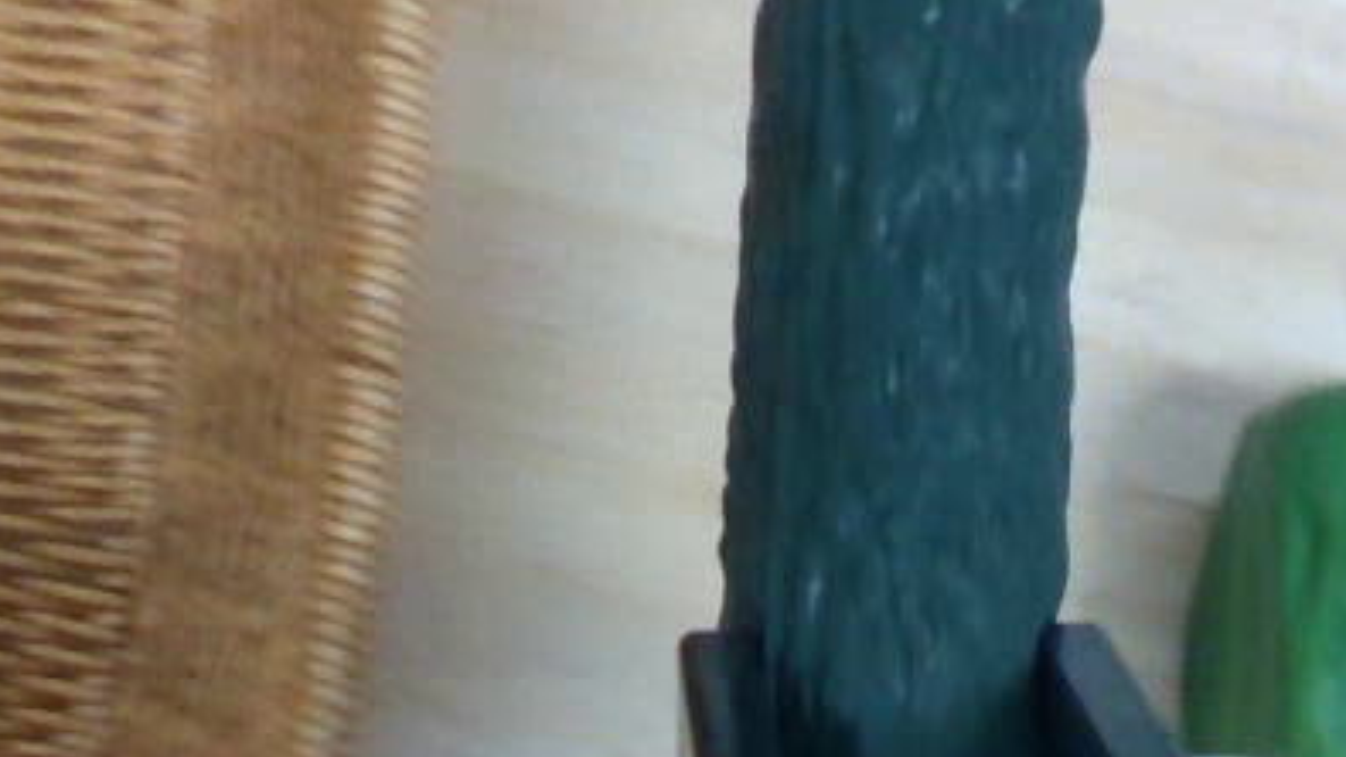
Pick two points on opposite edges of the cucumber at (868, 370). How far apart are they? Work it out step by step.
Real size ≈ 3.0 cm
Opposite edges: (738, 365), (1071, 380)
Apparent size = √((1071 - 738)² + (380 - 365)²) = 333 px
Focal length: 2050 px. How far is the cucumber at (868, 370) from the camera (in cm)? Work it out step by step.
Depth = focal length · real size / apparent size = 2050 · 3.0 / 333 = 18.5 cm
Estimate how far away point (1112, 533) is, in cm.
33.1
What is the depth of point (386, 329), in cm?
28.0
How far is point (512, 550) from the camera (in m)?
0.33
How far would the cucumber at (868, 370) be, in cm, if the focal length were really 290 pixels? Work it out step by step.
Depth = focal length · real size / apparent size = 290 · 3.0 / 333 = 2.6 cm
